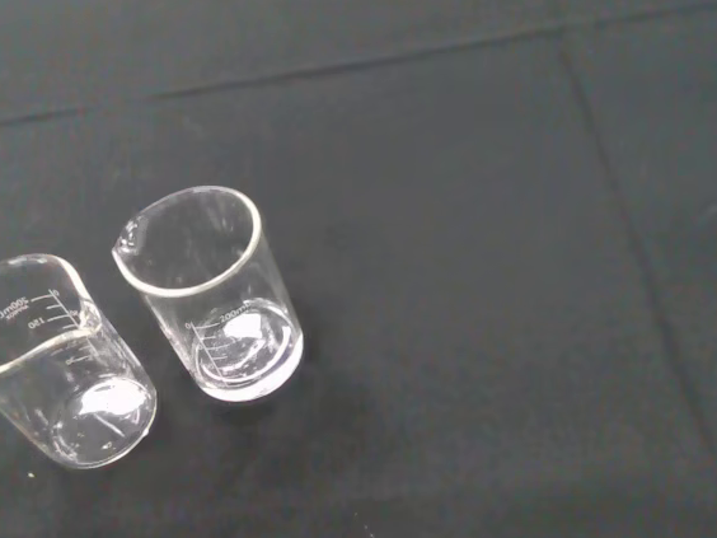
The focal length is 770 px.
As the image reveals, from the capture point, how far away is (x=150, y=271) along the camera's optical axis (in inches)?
14.45

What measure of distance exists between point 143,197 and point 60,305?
153 mm

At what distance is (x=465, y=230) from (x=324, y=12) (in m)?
0.277

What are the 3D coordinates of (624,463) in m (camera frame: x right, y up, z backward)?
(0.119, -0.087, -0.348)

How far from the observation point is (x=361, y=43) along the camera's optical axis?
0.600 meters

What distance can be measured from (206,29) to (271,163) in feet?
0.625

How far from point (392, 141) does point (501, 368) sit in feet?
0.634

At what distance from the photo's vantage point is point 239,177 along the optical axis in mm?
523

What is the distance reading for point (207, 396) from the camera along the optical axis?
1.345ft

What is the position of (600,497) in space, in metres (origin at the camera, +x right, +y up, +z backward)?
(0.105, -0.100, -0.340)

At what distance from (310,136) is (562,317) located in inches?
8.88

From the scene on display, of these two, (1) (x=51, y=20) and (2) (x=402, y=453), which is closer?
(2) (x=402, y=453)

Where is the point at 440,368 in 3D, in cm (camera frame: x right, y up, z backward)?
(4.2, -5.1, -39.7)

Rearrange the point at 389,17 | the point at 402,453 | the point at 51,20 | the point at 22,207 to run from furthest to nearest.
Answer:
the point at 51,20 > the point at 389,17 > the point at 22,207 > the point at 402,453

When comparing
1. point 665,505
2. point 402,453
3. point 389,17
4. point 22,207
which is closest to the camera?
point 665,505

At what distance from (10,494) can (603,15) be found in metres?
0.494

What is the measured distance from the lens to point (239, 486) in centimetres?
37.2

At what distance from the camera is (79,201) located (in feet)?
1.752

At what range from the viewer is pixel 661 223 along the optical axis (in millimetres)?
436

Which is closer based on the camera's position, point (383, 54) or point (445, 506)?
point (445, 506)

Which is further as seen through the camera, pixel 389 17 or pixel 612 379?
pixel 389 17

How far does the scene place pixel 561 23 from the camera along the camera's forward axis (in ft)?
1.883

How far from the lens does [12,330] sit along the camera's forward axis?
384mm
